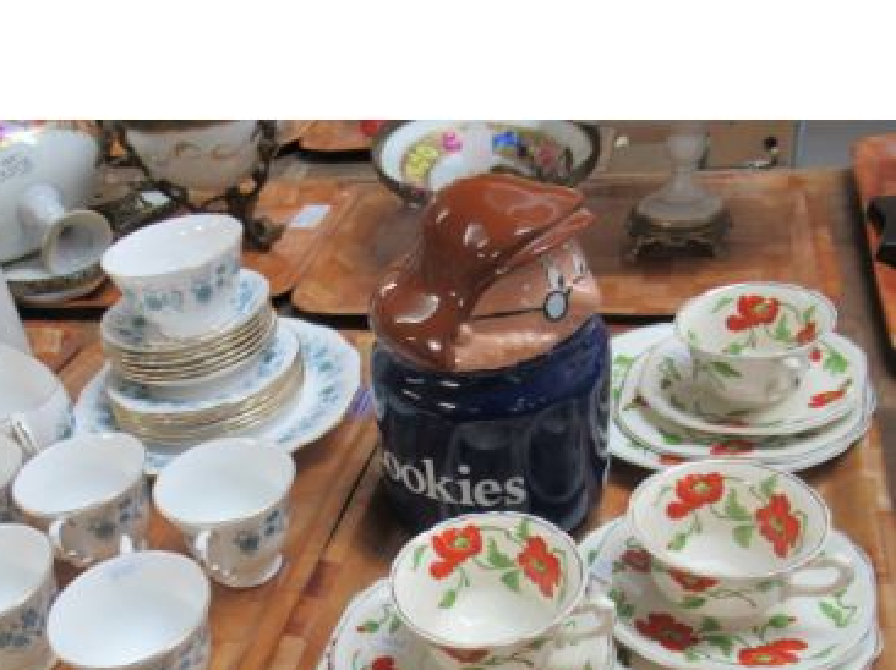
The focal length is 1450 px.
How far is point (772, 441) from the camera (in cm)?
95.4
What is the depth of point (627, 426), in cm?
99.3
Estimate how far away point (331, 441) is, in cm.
106.7
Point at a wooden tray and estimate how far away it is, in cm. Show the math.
Location: (630, 289)
Edge pixels: (307, 270), (831, 235)
Apparent size = sqrt((831 - 307)^2 + (270 - 235)^2) = 525 px
True size ≈ 44.9 cm
Distance from the camera = focal length * true size / apparent size = 1450 * 44.9 / 525 = 124.0 cm
